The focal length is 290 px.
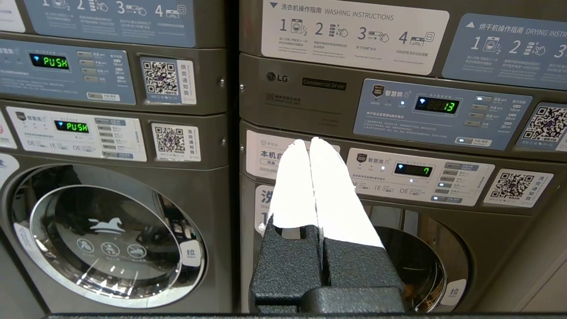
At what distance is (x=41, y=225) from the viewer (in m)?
0.799

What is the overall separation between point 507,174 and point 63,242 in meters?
1.158

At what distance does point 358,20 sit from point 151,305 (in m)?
0.979

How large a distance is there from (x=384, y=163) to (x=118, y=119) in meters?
0.552

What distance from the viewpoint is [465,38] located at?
446 mm

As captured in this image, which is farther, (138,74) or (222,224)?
(222,224)

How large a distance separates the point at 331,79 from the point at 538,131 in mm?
394

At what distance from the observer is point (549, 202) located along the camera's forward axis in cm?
61.5

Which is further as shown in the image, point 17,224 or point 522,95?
point 17,224

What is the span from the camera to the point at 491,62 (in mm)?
462

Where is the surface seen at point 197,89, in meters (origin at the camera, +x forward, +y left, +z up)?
(0.567, 0.171, 0.138)

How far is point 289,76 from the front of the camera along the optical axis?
51.2cm

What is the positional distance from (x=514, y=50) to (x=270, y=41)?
38.9 centimetres

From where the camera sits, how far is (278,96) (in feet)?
1.755

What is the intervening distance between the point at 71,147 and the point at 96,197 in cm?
15.7

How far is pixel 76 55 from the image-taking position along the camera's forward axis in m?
0.530

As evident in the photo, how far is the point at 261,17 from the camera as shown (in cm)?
47.5

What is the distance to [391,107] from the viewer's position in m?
0.509

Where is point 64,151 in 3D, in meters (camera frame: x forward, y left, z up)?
(0.645, 0.495, 0.018)

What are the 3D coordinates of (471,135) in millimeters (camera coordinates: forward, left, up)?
(529, -343, 45)

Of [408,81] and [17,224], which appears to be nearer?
[408,81]

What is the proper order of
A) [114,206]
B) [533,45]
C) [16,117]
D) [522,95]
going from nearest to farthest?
[533,45]
[522,95]
[16,117]
[114,206]

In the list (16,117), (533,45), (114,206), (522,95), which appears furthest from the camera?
(114,206)
